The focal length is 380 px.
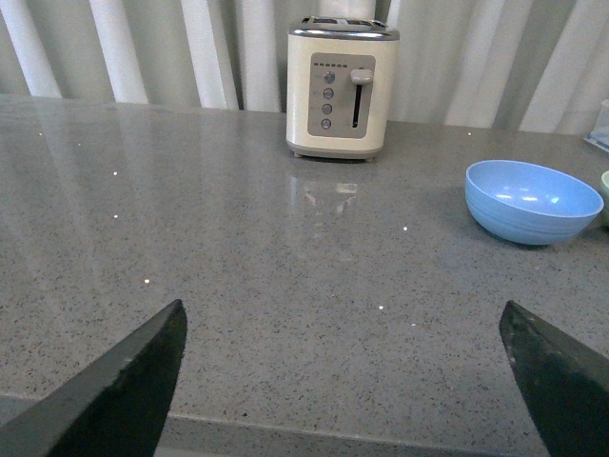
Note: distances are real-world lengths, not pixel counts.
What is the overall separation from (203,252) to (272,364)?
0.156 m

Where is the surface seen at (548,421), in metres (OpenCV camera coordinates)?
(0.054, 0.042, 0.084)

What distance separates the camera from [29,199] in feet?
1.533

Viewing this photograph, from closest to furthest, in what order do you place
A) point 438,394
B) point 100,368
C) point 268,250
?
point 100,368, point 438,394, point 268,250

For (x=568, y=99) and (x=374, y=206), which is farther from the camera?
(x=568, y=99)

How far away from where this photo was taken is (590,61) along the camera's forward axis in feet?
2.260

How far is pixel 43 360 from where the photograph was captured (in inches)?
10.49

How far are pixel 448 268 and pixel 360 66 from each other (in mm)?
296

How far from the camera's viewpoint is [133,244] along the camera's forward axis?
0.392 meters

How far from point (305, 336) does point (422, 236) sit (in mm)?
198

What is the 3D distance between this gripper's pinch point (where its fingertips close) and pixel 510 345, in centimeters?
4.5

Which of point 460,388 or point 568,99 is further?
point 568,99

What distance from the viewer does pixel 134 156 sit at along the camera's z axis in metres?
0.598

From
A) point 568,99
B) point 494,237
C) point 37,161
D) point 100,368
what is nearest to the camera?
point 100,368

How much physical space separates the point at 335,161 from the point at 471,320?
359 millimetres

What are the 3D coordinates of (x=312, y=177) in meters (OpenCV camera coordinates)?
(0.012, -0.082, 0.550)

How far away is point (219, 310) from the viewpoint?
1.030 feet

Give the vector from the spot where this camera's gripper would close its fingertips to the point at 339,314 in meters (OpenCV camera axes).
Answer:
(0.020, 0.045, 0.212)

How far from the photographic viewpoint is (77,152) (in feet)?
1.987

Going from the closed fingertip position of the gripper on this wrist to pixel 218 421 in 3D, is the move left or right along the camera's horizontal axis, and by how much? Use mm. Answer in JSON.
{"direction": "left", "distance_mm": 62}

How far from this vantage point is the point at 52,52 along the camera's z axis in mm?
833

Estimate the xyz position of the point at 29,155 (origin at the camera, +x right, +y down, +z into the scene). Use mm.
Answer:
(-431, -123, 591)

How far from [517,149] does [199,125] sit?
606 millimetres

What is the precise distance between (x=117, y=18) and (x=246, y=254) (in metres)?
0.672

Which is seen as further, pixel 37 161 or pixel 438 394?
pixel 37 161

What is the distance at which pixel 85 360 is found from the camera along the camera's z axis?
0.877ft

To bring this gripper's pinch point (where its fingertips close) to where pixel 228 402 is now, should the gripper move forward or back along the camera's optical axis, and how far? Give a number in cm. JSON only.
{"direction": "forward", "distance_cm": 14.3}
